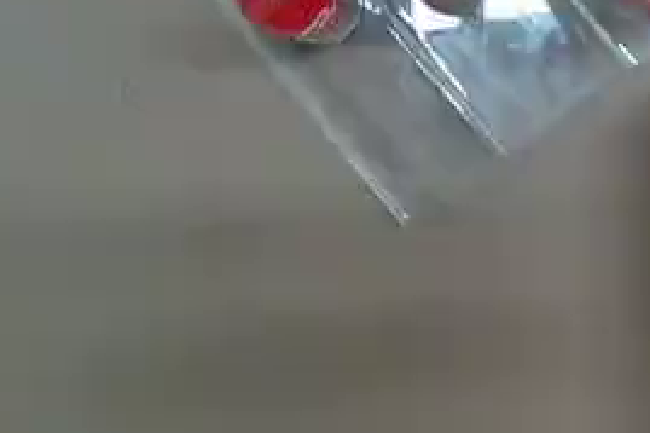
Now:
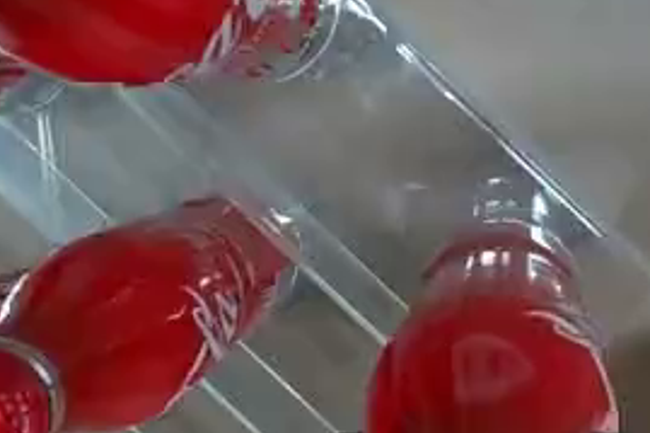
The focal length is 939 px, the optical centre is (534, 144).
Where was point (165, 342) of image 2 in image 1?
out of view
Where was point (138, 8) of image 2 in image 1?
out of view
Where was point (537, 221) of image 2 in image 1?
out of view
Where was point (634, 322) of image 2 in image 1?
out of view
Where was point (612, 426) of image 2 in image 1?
moved
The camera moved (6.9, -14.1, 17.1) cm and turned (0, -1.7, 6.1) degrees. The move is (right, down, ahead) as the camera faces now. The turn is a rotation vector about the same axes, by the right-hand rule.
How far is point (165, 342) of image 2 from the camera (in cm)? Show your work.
In image 1: out of view, so can't triangulate
Estimated depth ≈ 23.4 cm
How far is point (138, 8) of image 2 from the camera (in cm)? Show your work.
In image 1: out of view, so can't triangulate
Estimated depth ≈ 16.3 cm
